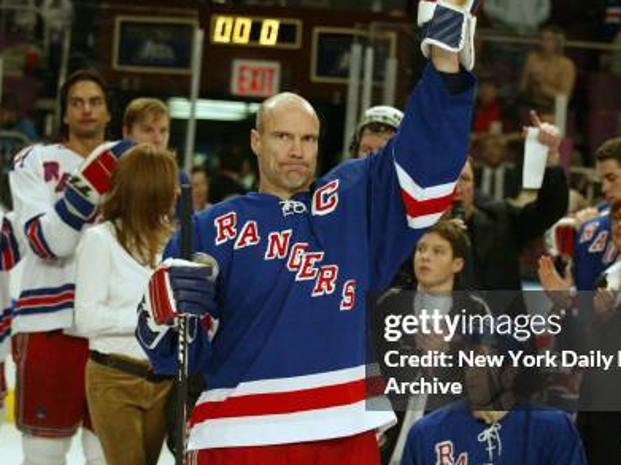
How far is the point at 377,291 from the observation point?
778cm

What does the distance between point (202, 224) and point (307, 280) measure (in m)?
0.31

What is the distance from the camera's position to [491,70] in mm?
14681

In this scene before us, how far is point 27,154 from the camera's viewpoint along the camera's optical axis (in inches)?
422

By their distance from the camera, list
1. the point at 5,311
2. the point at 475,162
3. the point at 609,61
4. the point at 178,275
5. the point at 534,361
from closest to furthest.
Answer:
the point at 178,275
the point at 534,361
the point at 5,311
the point at 475,162
the point at 609,61

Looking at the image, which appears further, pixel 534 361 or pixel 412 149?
pixel 534 361

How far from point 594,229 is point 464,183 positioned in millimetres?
949

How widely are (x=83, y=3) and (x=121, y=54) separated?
0.88 metres

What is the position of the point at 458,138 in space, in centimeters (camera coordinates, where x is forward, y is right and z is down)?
(705, 31, -19)

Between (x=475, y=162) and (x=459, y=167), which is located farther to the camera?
(x=475, y=162)

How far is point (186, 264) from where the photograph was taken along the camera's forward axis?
7026 millimetres

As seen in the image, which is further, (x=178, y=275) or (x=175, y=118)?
(x=175, y=118)

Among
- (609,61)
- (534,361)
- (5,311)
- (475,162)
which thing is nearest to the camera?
(534,361)

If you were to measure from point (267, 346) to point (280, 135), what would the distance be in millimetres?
494

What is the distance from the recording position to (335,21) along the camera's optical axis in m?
18.3

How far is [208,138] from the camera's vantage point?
16394mm

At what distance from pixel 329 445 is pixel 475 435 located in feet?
5.90

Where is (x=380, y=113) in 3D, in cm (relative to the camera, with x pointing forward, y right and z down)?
(1019, 21, -36)

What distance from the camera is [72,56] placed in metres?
16.5

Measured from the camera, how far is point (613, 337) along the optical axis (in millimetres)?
9566

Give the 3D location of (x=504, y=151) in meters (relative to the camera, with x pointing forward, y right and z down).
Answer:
(13.85, 0.79, -0.33)

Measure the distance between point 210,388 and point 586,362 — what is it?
2459 millimetres

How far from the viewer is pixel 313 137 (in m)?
7.49
